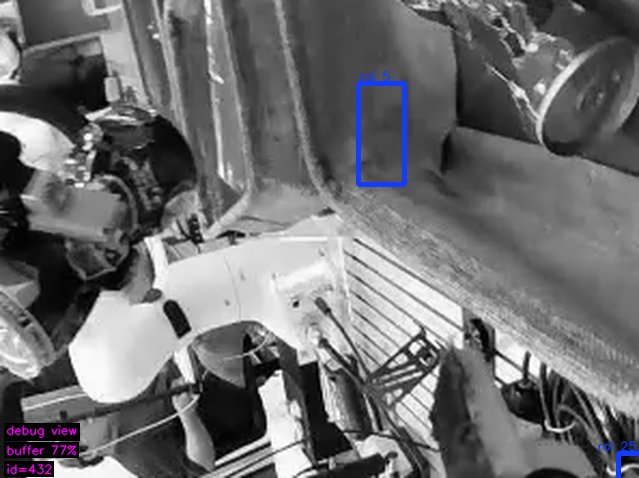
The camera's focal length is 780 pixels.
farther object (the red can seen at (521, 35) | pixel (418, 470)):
pixel (418, 470)
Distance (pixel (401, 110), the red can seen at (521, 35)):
6.5 inches
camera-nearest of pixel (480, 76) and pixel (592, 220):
pixel (592, 220)
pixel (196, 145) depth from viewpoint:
29.2 inches
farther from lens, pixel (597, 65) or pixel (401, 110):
pixel (401, 110)
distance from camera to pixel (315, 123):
17.4 inches
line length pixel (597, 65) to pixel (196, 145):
20.4 inches
